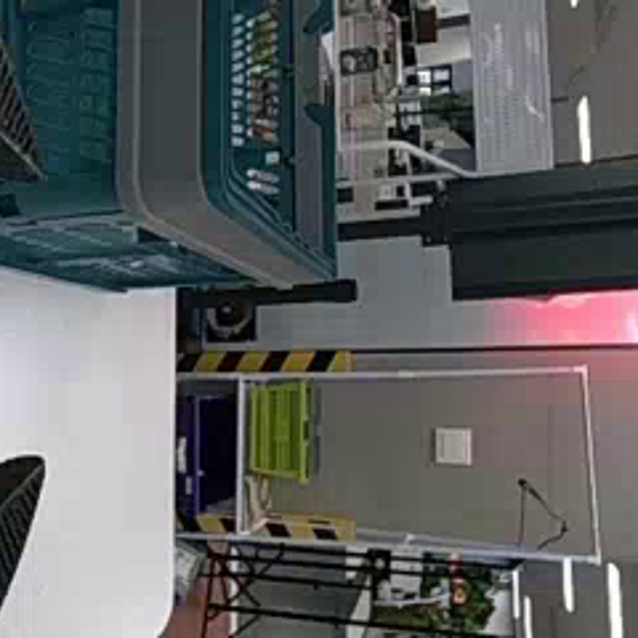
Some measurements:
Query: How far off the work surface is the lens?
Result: about 35.3 centimetres
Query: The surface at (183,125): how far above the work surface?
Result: about 22.8 centimetres
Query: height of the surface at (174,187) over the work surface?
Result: about 22.2 centimetres
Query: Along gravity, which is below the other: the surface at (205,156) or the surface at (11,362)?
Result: the surface at (11,362)
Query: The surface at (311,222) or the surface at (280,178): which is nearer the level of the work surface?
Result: the surface at (280,178)
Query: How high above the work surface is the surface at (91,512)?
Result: about 0.0 centimetres
